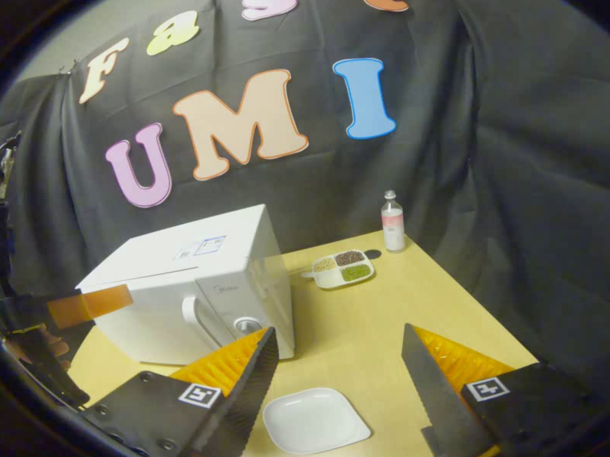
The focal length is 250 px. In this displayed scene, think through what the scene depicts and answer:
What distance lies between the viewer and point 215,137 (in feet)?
2.13

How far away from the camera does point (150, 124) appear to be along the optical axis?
0.60 metres

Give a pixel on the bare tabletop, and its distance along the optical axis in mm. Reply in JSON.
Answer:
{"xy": [396, 300], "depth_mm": 470}

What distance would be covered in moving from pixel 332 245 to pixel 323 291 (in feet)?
0.82

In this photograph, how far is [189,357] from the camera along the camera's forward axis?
1.241ft

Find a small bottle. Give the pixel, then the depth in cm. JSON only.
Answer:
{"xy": [391, 222], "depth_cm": 61.3}

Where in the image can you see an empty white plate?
(316, 420)

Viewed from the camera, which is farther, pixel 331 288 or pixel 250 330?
pixel 331 288

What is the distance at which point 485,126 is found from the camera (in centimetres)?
56.3

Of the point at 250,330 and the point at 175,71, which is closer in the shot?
the point at 250,330

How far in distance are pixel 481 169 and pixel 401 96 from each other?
1.262 ft

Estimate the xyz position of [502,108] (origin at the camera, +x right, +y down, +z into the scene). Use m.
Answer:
(0.576, -0.422, 0.468)

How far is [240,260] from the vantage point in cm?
31.3

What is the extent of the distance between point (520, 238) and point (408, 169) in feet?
1.49

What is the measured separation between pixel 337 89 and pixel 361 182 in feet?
1.12

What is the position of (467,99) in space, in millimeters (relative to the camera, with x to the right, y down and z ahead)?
(510, -486, 563)

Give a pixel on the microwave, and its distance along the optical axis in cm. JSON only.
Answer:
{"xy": [189, 285], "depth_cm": 30.4}

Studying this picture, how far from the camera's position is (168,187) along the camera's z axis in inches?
27.44

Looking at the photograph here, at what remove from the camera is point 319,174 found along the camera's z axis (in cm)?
71.9

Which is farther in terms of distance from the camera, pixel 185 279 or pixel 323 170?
pixel 323 170

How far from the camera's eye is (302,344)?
43.0cm
